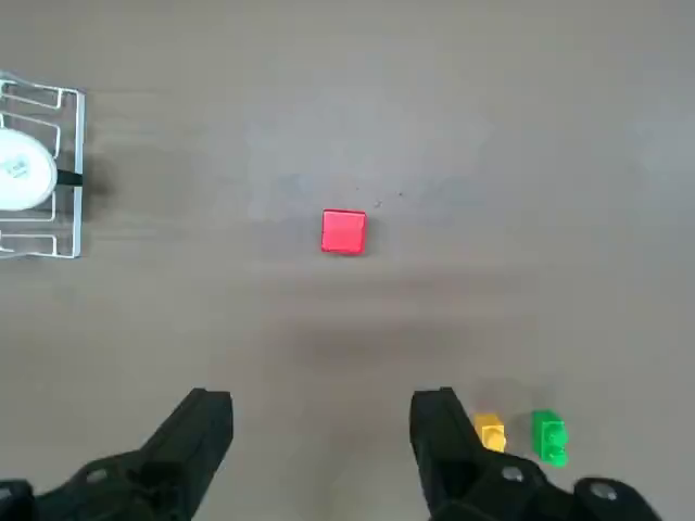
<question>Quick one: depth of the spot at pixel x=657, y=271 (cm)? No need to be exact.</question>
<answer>60 cm or so.</answer>
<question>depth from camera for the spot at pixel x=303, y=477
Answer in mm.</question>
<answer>Estimated at 637 mm.</answer>
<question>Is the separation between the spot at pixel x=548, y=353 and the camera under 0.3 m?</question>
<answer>No</answer>
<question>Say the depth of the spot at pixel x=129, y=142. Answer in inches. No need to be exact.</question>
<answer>Depth: 23 in.</answer>
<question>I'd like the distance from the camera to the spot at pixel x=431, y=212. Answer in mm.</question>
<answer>I'd estimate 585 mm.</answer>
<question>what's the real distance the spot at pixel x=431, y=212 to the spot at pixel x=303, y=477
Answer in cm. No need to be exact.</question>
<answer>About 44 cm, straight-line.</answer>
